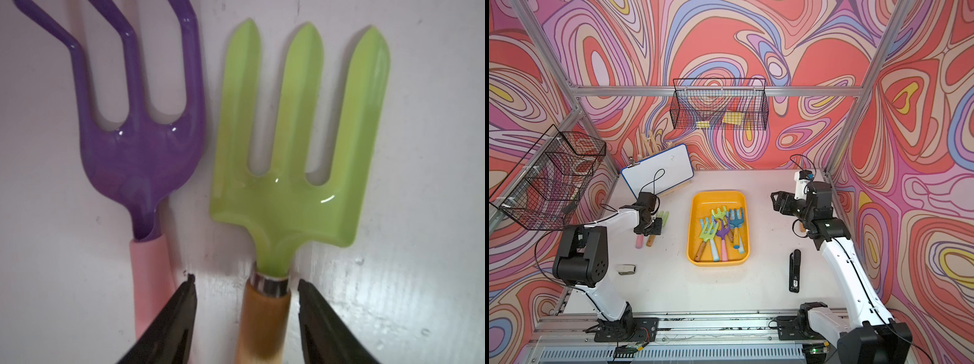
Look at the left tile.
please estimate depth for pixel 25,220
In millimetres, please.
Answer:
About 130 millimetres.
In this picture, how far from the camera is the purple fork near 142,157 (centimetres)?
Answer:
About 10 centimetres.
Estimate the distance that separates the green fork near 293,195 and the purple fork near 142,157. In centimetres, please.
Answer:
About 8 centimetres.
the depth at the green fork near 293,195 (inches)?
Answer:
About 4 inches.
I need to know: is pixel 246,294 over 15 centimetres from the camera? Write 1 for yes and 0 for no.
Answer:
0
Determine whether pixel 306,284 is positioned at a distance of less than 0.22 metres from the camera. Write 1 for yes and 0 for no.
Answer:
1
